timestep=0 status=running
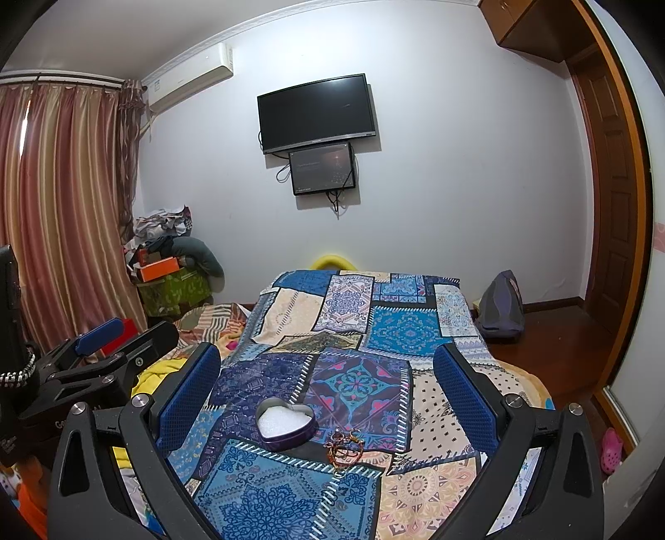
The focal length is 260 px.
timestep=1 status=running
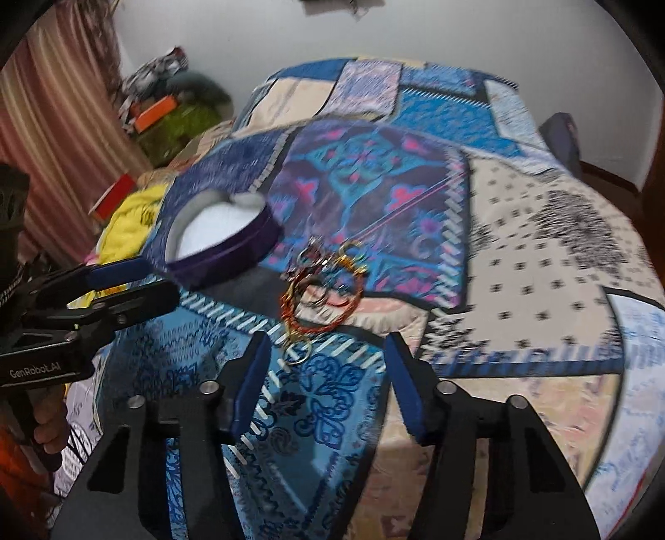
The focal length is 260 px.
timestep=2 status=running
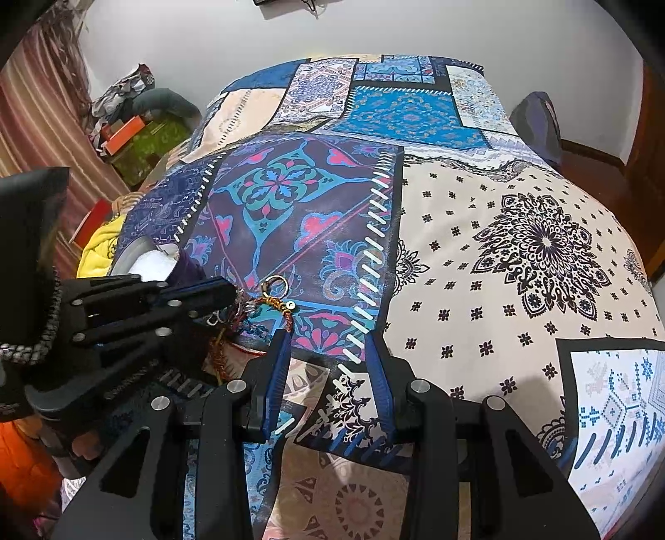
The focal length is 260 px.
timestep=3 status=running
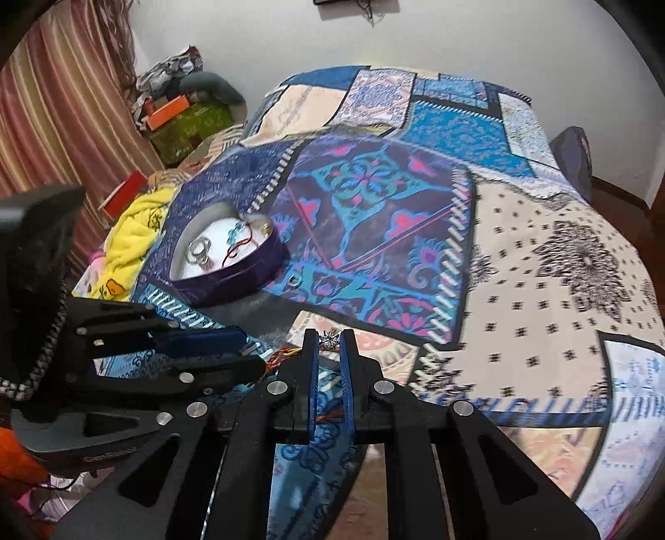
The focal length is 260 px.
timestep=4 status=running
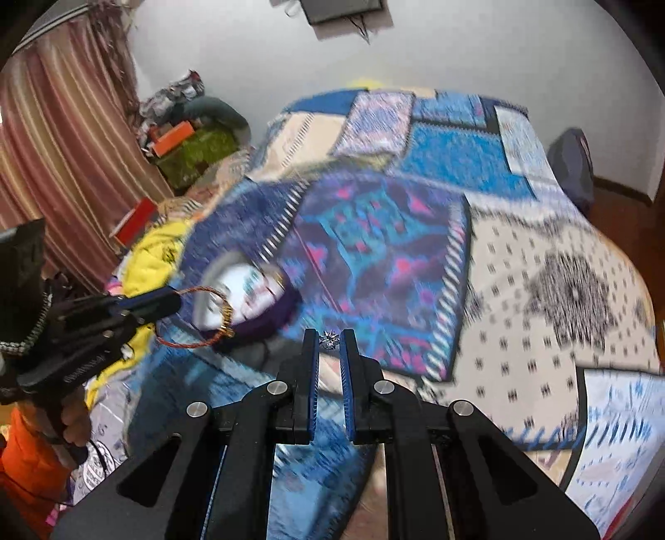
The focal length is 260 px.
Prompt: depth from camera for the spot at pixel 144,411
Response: 19 cm

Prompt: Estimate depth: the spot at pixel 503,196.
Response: 33 cm

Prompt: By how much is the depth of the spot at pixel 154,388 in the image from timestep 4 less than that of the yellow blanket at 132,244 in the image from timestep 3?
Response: 23 cm

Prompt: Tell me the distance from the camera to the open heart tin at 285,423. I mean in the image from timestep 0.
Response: 36 cm

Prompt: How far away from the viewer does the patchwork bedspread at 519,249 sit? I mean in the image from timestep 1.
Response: 14 cm

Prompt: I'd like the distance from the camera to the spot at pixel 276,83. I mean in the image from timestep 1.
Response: 55 cm

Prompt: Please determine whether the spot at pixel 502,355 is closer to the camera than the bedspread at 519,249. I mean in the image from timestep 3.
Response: Yes

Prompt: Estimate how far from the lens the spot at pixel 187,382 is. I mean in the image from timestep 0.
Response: 8 cm

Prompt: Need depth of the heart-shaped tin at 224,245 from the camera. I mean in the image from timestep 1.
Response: 18 cm

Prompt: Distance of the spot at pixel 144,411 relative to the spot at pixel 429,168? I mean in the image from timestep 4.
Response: 56 cm

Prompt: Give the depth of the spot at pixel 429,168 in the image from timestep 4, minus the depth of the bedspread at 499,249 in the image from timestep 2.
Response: 29 cm

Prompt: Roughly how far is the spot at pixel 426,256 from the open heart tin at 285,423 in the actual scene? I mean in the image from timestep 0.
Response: 146 cm

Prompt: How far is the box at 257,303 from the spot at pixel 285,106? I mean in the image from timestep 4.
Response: 157 cm

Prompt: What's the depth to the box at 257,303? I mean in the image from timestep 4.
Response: 23 cm

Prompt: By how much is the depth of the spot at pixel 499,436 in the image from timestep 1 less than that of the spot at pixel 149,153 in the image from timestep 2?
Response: 112 cm

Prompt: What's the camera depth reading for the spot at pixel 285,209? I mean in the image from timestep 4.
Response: 33 cm

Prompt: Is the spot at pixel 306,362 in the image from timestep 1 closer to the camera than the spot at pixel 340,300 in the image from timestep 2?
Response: Yes

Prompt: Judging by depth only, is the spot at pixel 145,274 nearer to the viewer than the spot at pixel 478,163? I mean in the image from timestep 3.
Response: Yes

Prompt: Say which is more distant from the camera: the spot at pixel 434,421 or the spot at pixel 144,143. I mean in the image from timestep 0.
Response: The spot at pixel 144,143

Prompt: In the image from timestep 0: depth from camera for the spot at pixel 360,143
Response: 144 cm

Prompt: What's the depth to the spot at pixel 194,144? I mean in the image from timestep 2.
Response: 49 cm

